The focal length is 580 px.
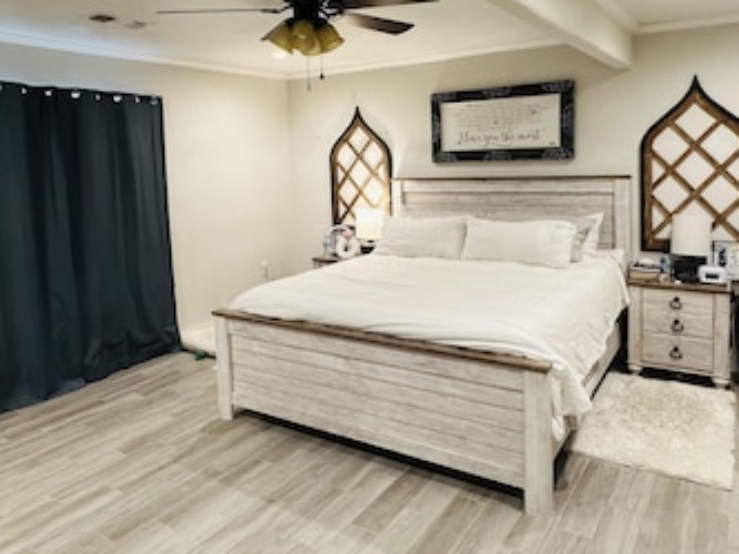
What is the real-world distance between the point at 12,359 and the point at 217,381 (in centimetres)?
130

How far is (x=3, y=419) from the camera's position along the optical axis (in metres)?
3.84

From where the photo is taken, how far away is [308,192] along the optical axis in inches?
232

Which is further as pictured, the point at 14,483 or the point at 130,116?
the point at 130,116

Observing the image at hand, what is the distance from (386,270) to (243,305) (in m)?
1.08

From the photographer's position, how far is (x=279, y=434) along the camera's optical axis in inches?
137

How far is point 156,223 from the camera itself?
15.3 feet

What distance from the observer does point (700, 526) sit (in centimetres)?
251

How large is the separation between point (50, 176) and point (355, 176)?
2.56m

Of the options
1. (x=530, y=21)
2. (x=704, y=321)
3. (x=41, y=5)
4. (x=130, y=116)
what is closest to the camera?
(x=530, y=21)

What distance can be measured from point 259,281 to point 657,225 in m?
3.58

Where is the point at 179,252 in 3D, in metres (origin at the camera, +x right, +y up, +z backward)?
(-1.59, 0.25, -4.97)

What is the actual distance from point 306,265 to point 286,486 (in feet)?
11.1

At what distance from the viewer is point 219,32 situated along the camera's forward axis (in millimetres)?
3706

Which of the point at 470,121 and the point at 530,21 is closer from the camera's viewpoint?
the point at 530,21

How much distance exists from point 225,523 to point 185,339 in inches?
98.5

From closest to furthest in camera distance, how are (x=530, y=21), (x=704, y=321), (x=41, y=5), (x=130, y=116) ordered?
(x=530, y=21) < (x=41, y=5) < (x=704, y=321) < (x=130, y=116)

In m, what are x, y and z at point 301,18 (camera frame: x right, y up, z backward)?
(-0.31, 1.19, -2.54)

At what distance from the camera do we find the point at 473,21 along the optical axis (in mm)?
3614

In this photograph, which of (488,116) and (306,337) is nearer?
(306,337)

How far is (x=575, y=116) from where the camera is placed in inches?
167

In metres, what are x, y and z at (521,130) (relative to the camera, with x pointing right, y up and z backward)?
(1.21, 1.18, -4.46)

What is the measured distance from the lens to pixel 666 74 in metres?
3.83
